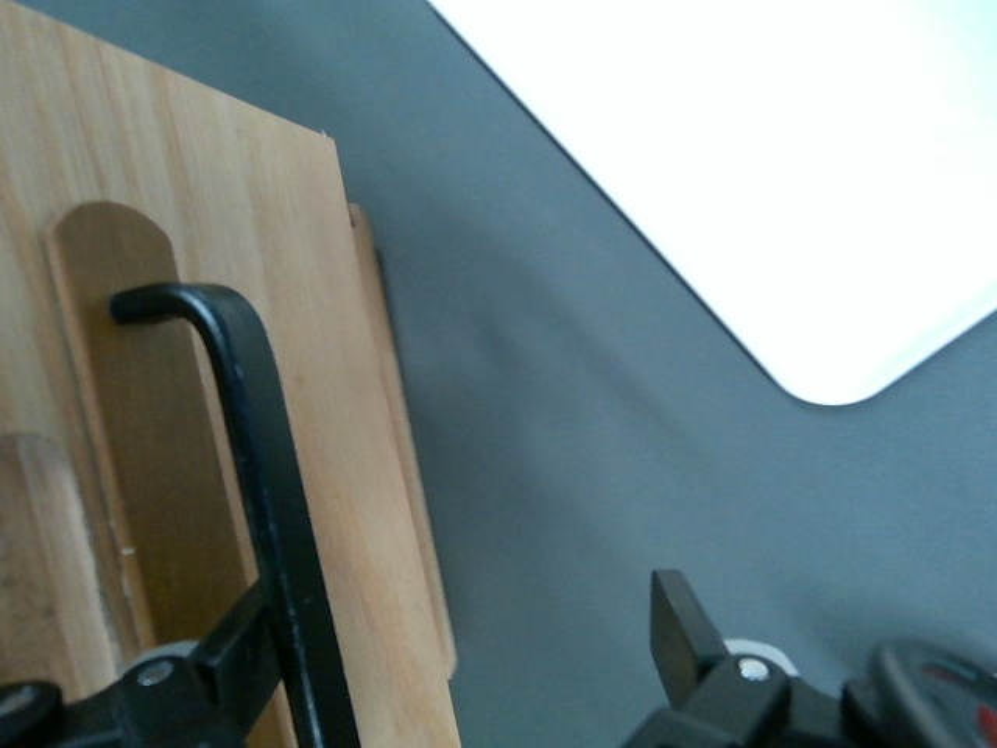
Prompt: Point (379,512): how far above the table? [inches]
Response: It's 7.5 inches up.

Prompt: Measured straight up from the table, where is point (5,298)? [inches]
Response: Its height is 11.4 inches.

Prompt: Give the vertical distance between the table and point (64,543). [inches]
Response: Its height is 11.4 inches.

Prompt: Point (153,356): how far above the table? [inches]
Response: Its height is 10.5 inches.

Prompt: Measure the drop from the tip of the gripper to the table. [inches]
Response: I'd estimate 9.4 inches.

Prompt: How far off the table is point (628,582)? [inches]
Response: It's 0.0 inches up.

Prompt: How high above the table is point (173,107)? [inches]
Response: Its height is 9.3 inches.

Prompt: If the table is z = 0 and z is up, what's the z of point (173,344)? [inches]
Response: Its height is 10.2 inches.

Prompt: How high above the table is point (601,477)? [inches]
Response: Its height is 0.0 inches.

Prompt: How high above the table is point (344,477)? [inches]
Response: Its height is 8.0 inches.

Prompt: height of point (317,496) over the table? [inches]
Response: It's 8.6 inches up.

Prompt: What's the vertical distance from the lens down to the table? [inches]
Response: The camera is at 14.5 inches.

